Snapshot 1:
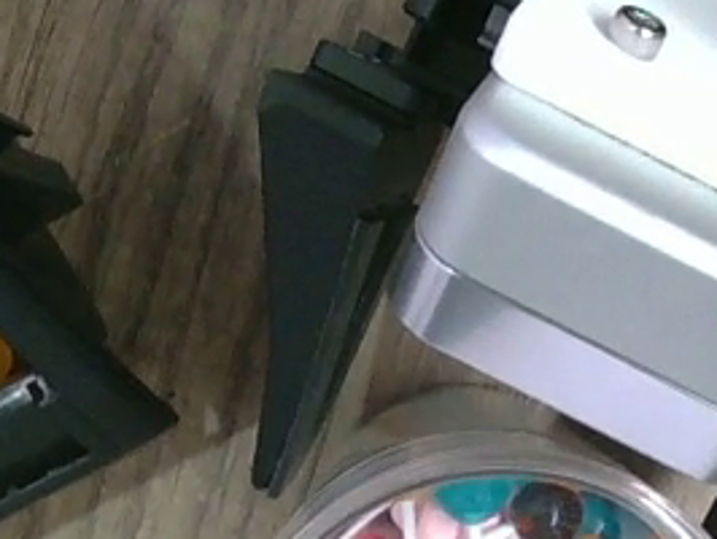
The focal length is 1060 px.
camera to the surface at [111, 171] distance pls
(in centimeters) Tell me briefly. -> It's roughly 24.4 centimetres from the lens.
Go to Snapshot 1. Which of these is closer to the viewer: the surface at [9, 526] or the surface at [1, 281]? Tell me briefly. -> It looks like the surface at [1, 281] is nearer.
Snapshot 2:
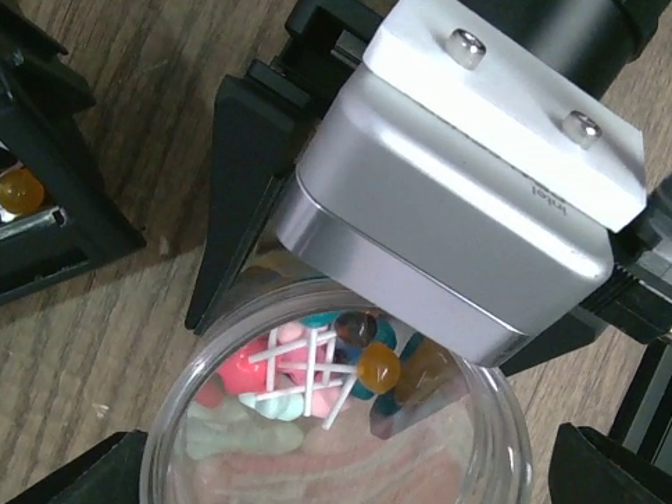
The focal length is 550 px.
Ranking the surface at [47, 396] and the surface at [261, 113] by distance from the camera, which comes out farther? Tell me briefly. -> The surface at [47, 396] is further.
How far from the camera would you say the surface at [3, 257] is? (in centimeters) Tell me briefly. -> I'd say 15.8 centimetres.
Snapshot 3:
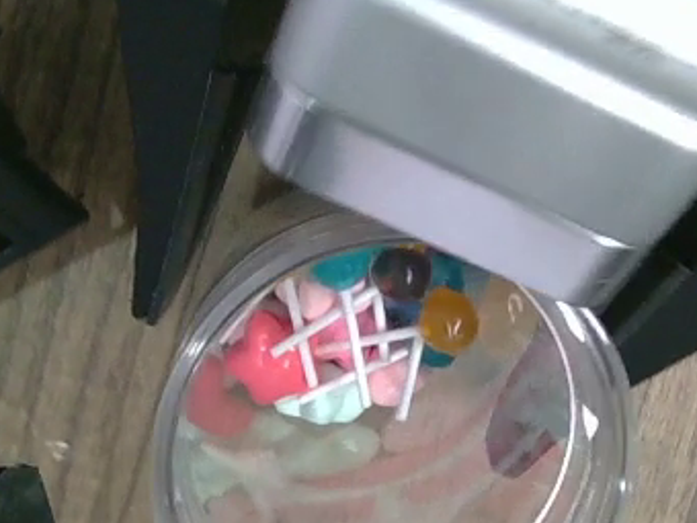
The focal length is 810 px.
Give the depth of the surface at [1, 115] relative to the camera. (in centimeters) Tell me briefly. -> 20.0 centimetres, roughly.
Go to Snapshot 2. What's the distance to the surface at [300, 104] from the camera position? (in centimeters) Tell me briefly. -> The surface at [300, 104] sits about 13.7 centimetres away.
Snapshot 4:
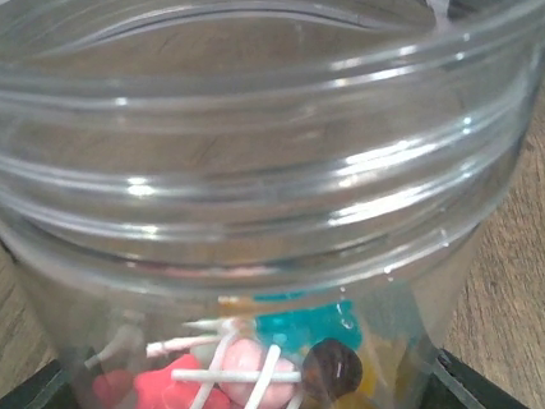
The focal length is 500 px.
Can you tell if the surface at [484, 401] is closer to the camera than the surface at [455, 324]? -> yes
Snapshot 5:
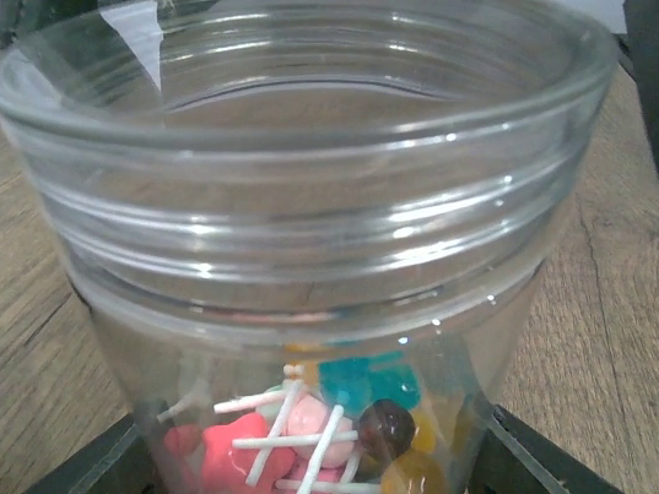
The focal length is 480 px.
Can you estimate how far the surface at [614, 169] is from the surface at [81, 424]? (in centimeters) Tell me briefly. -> About 29.4 centimetres, straight-line.
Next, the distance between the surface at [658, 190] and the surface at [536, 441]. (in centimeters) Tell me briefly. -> Approximately 23.9 centimetres.
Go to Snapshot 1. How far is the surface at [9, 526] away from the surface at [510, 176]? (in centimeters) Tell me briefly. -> I get 18.6 centimetres.
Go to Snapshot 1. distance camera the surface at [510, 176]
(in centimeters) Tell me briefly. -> Close to 9.3 centimetres.
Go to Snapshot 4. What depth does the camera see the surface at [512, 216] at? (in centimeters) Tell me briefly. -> 20.2 centimetres from the camera.
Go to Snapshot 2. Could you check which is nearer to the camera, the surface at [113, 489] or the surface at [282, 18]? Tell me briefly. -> the surface at [113, 489]
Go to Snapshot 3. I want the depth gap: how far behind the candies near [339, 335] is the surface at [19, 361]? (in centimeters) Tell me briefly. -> It's 3.9 centimetres farther away.
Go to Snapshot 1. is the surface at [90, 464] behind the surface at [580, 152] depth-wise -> yes
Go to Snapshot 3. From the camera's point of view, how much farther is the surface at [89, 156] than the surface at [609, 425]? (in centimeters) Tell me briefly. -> The surface at [89, 156] is 6.6 centimetres farther back.
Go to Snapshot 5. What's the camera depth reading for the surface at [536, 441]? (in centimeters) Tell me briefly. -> The camera is 7.7 centimetres from the surface at [536, 441].
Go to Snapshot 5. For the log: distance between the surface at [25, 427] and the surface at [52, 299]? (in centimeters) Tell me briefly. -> That's roughly 6.7 centimetres.
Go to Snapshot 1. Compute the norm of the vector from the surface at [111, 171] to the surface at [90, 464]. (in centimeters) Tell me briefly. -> approx 6.9 centimetres
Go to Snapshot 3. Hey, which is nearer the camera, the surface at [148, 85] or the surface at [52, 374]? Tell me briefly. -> The nearer one is the surface at [148, 85].
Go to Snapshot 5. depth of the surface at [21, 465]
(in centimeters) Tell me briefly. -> Maybe 14.1 centimetres.
